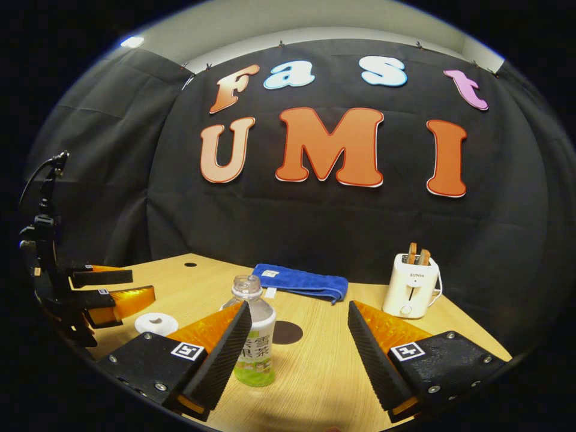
What depth would a depth sensor at the camera report for the spot at column 206, row 285 (mm)? Format: JSON
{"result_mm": 509}
camera to the spot at column 365, row 200 distance pls
(in mm) Format: JSON
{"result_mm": 537}
Who's farther from the camera here, the spot at column 349, row 113 or the spot at column 286, row 93? Format: JSON
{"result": "spot at column 286, row 93"}
Distance of the spot at column 214, row 179 from camera < 1400 millimetres? Format: JSON
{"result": true}
